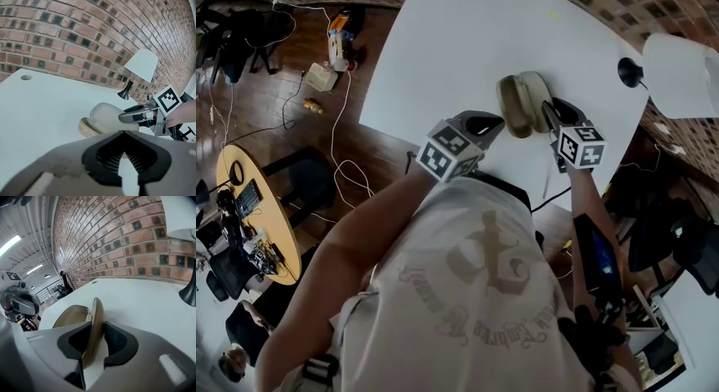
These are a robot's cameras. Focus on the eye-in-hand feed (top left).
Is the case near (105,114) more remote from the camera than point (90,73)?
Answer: No
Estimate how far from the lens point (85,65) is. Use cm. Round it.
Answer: 43 centimetres
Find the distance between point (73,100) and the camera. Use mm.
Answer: 318 millimetres
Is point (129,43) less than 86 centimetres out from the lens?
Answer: Yes
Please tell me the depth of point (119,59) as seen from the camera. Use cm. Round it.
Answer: 45 centimetres
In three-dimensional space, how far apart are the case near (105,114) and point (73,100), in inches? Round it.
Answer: 6 inches
